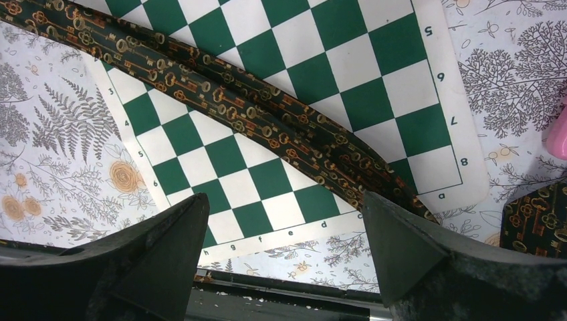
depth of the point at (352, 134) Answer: 0.26 m
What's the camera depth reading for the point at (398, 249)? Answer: 0.10 m
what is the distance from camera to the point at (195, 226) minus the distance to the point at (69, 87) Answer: -0.20 m
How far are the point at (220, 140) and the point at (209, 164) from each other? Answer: 0.03 m
